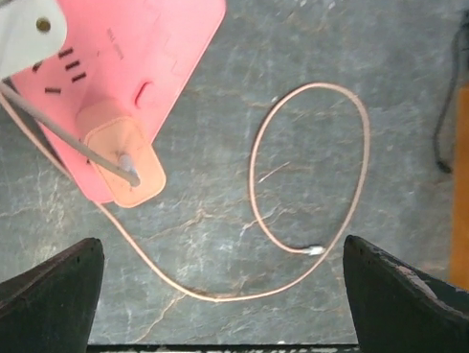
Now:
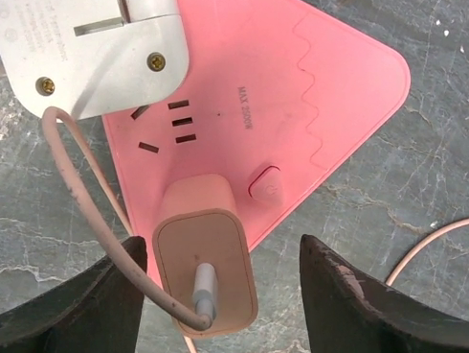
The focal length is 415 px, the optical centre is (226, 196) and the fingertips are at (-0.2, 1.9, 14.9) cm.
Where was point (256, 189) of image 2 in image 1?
[141, 102]
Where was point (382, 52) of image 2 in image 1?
out of view
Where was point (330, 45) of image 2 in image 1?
out of view
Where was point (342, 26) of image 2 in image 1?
out of view
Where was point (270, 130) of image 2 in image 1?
[138, 57]
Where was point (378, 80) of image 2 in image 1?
[203, 1]
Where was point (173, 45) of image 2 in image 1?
[51, 9]
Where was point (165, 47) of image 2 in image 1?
[45, 12]
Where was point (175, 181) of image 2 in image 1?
[80, 111]
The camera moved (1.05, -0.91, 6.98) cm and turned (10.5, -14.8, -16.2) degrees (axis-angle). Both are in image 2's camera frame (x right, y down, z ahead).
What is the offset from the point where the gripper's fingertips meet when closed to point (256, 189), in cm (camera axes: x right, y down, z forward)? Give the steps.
Same point in image 1: (141, 102)
Lens distortion: small
Without the rotation = (141, 102) rotated by (-10.5, 14.8, 16.2) degrees = (267, 175)
Parallax in y = 175 − 189 = -14 px
Pixels from centre = 175 − 196 = -21 px
Depth = (focal length × move down − pixels from centre × move ahead) ÷ parallax = (415 × (-0.91) − (-21) × 6.98) ÷ (-14) = (-377.65 − (-146.58)) ÷ (-14) = -231.07 ÷ (-14) = 16.5 cm
Right of the camera = (x − centre x) × depth ÷ focal length = (256 − 226) × 16.5 ÷ 415 = 1.2 cm
Down from the camera = (y − centre y) × depth ÷ focal length = (189 − 196) × 16.5 ÷ 415 = -0.3 cm
From the fingertips = (right, down, depth) − fingertips = (1.2, -0.3, 16.5) − (-0.2, 1.9, 14.9) = (1.4, -2.2, 1.6) cm
Between the fingers? no
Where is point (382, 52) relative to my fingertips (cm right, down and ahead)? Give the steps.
Same point in image 1: out of view, so can't triangulate
Estimated depth ≈ 15.0 cm
Right of the camera = (x − centre x) × depth ÷ focal length = (382 − 226) × 15.0 ÷ 415 = 5.6 cm
Down from the camera = (y − centre y) × depth ÷ focal length = (52 − 196) × 15.0 ÷ 415 = -5.2 cm
From the fingertips = (right, down, depth) − fingertips = (5.6, -5.2, 15.0) − (-0.2, 1.9, 14.9) = (5.8, -7.1, 0.1) cm
Between the fingers? no
